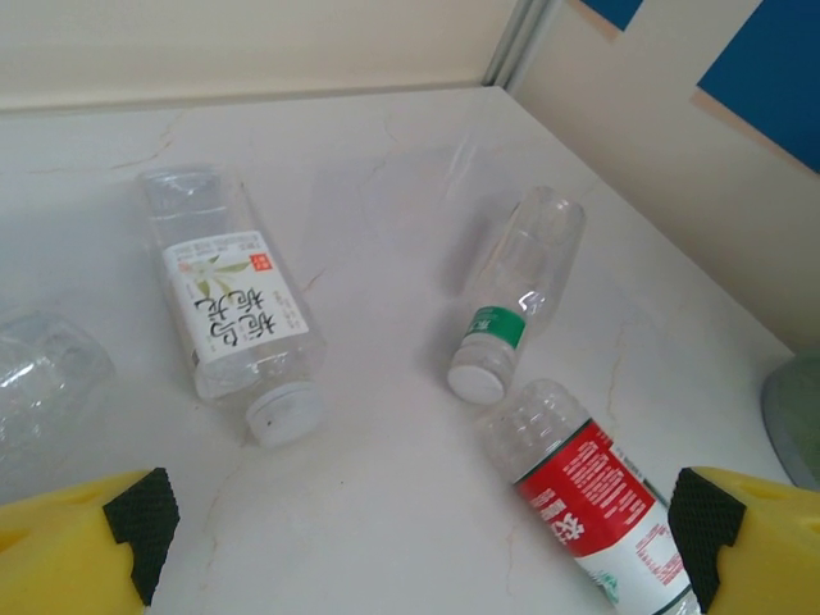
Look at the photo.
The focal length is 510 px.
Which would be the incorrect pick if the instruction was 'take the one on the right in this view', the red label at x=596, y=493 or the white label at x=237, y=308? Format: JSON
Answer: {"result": "the white label"}
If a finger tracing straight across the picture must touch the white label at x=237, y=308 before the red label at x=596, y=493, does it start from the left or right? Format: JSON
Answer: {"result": "left"}
